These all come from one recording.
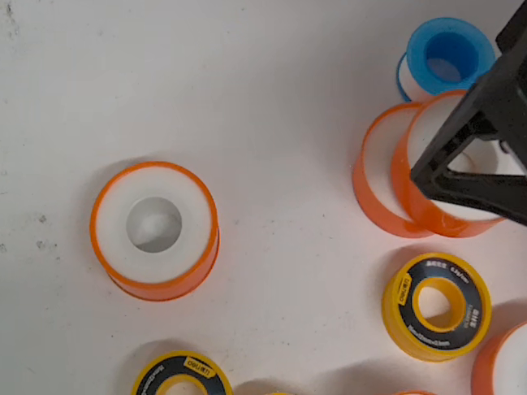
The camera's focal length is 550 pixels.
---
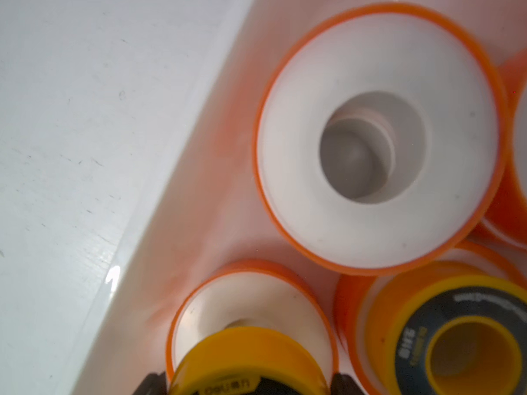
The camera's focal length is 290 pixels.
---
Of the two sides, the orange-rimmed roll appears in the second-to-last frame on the left.
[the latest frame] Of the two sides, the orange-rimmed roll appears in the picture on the right.
